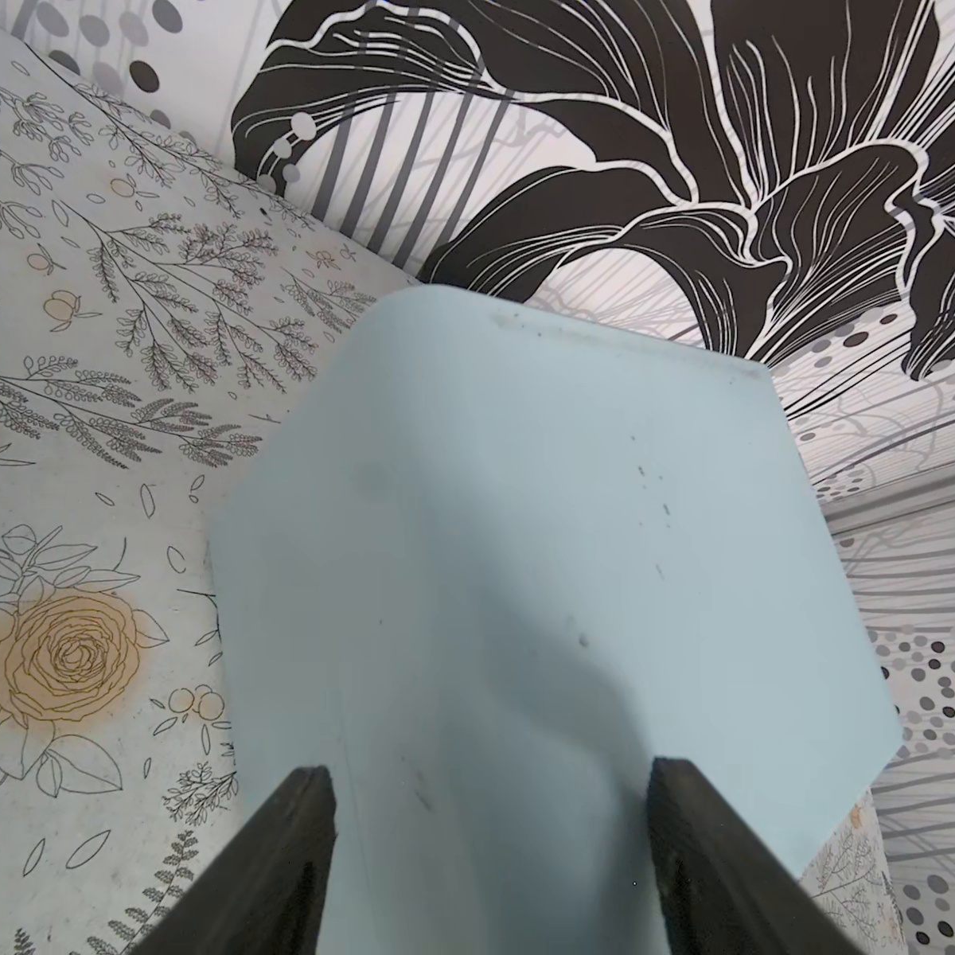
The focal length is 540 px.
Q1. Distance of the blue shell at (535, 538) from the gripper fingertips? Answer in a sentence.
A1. The separation between the fingertips and the blue shell at (535, 538) measures 0.042m.

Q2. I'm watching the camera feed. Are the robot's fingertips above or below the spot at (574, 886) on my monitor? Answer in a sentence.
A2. In the frame, the robot's fingertips are above the spot at (574, 886).

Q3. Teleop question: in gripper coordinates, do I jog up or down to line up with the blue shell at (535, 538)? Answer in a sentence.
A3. For pointing at the blue shell at (535, 538), the required vertical shift in gripper coordinates is up.

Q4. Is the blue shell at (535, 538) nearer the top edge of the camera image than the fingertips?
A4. Yes.

